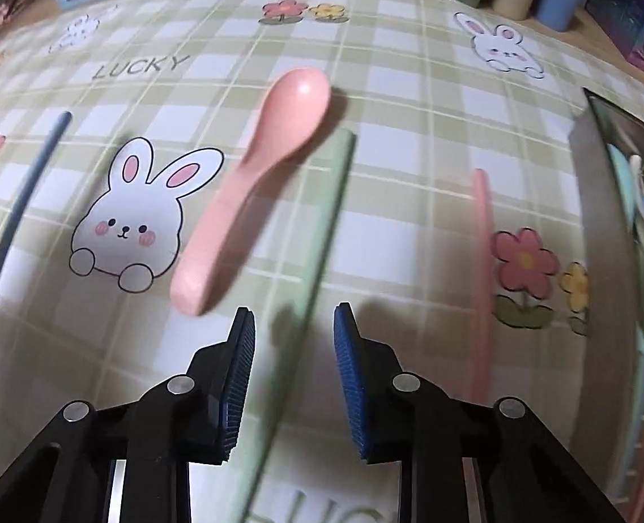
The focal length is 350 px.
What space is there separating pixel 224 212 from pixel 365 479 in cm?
12.6

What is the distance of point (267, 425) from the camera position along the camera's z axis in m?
0.128

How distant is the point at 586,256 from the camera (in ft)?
0.518

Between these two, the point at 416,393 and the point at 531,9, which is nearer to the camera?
the point at 416,393

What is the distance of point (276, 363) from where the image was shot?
13.8 centimetres

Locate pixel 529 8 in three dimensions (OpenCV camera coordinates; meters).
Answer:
(0.283, -0.319, 0.306)

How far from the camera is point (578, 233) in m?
0.165

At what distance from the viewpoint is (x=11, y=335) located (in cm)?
13.4

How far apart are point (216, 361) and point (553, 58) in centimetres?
37.4

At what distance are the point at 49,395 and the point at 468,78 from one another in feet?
1.076

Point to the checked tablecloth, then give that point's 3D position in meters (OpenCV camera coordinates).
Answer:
(411, 97), at (0.060, -0.104, 0.203)

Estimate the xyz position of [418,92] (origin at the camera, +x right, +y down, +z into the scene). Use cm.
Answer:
(6.6, -11.0, 20.6)

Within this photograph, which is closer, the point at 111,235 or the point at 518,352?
the point at 518,352

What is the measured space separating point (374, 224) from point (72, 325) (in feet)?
0.518

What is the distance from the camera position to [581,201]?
0.567 feet

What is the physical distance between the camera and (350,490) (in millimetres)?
117

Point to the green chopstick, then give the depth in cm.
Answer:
(327, 221), 16.5 cm

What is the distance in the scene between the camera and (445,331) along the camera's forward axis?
144 millimetres

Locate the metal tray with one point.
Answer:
(598, 221)

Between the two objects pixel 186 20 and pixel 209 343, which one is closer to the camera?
pixel 209 343
